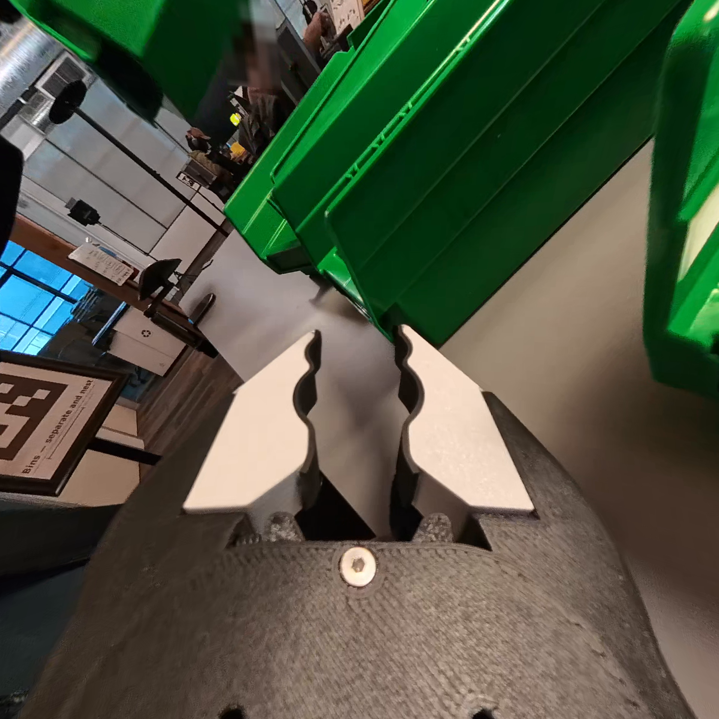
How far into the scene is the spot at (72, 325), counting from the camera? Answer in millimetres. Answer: 4953
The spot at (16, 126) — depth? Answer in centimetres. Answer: 446.5
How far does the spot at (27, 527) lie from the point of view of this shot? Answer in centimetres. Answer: 20.8
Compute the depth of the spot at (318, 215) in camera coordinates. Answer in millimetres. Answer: 195
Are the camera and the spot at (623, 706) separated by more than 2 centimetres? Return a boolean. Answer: true
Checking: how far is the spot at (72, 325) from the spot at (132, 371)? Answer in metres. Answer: 1.847
